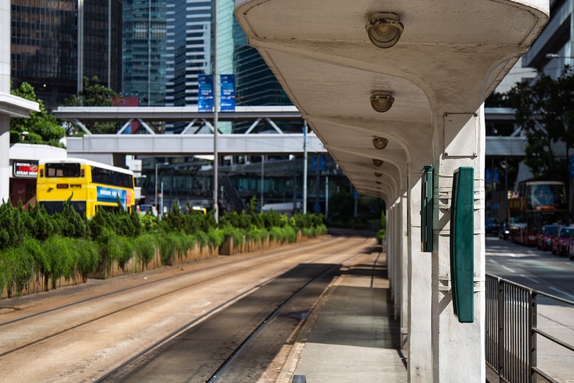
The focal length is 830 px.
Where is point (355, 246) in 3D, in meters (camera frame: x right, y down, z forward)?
(4.70, 3.77, 56.66)

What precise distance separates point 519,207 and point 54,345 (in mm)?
54916

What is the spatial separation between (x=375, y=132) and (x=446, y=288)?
12.4ft

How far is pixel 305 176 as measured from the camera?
72181 mm

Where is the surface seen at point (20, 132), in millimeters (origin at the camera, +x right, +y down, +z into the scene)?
(-23557, -5176, 73369)

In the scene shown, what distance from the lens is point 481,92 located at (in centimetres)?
594

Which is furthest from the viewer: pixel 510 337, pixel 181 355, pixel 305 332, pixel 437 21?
pixel 305 332

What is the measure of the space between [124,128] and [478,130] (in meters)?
58.3

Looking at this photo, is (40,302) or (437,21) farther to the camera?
(40,302)

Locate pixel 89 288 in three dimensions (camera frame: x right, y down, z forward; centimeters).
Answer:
(-499, 245, 2093)

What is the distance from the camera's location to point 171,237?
1184 inches

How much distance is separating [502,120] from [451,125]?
62.3m

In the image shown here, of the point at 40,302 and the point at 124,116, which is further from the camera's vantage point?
the point at 124,116

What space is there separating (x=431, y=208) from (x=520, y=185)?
6120 centimetres

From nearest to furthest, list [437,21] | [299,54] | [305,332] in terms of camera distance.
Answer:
[437,21] < [299,54] < [305,332]

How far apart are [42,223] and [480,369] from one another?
15.5m

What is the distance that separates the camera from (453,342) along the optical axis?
19.5 feet

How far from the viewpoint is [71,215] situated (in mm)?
22273

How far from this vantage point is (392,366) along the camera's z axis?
410 inches

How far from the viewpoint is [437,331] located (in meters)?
6.00

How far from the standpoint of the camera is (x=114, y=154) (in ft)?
204

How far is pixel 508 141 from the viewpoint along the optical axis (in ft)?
220

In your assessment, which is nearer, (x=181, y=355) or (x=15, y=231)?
(x=181, y=355)
